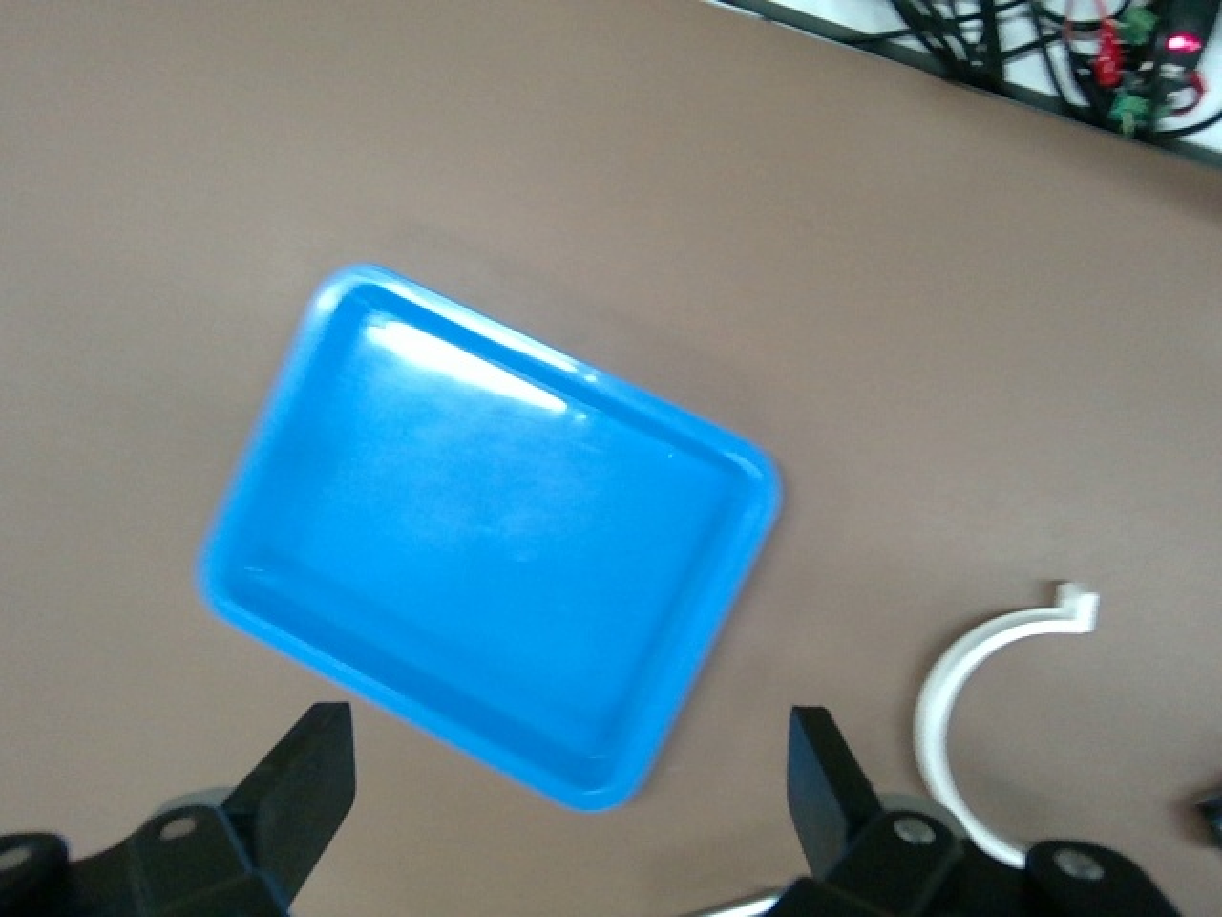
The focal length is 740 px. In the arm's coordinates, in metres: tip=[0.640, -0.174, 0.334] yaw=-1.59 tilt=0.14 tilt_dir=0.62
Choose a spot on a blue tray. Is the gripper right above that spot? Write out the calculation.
Blue tray: at (499, 539)
Spot straight below the gripper: (644, 568)
Error right in the image ≈ -0.099 m
Error up in the image ≈ 0.020 m
Image right, in the arm's axes = (cos(yaw), sin(yaw)) = (cos(-1.59), sin(-1.59)) = (-0.019, -1.000)
Image up, in the arm's axes = (-sin(yaw), cos(yaw)) = (1.000, -0.019)
Move = error right × image right + error up × image up = -0.099 × (-0.019, -1.000) + 0.020 × (1.000, -0.019) = (0.022, 0.099) m
Goal = tip + move = (0.640, -0.174) + (0.022, 0.099) = (0.662, -0.075) m
Distance to move = √(0.022² + 0.099²) = 0.101 m
Lined up (within 0.02 m)? 0.101 ≥ 0.02, so no
